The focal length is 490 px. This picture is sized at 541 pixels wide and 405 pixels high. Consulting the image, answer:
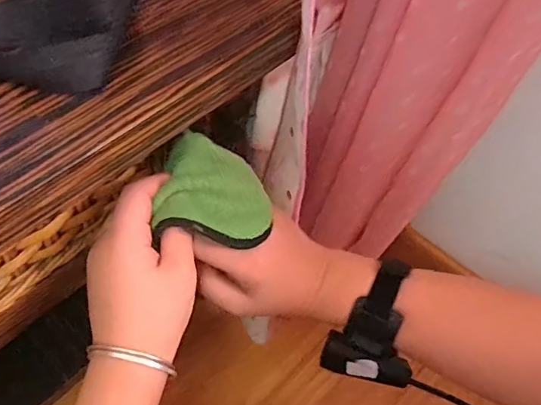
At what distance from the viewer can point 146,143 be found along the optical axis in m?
0.305

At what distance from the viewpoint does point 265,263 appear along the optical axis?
376 millimetres

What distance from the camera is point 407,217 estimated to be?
1.777 feet

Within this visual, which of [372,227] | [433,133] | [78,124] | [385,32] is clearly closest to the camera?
[78,124]

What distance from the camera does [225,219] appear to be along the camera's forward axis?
34.4cm

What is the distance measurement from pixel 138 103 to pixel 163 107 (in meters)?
0.016

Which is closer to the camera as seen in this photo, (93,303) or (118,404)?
(118,404)

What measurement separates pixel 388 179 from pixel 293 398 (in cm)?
31.5

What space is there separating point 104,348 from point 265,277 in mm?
133

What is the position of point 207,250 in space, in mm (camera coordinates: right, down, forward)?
(-47, 36, 348)

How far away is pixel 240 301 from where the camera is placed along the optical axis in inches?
14.44

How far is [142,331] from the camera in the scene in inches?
11.61

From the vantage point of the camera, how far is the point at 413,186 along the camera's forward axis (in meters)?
0.507

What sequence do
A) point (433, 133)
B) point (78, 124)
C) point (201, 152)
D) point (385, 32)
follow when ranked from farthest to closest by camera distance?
point (433, 133) → point (385, 32) → point (201, 152) → point (78, 124)

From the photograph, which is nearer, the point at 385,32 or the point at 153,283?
the point at 153,283

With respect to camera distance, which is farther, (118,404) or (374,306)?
(374,306)

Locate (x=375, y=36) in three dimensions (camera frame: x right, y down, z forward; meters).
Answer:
(0.076, -0.124, 0.393)

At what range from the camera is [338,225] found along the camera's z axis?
562mm

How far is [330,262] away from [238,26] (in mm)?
189

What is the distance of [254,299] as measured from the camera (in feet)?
1.210

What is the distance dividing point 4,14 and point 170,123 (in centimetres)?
12.1

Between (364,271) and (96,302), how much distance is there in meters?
0.202

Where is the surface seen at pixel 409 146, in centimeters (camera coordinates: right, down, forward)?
(12.3, -4.9, 46.8)
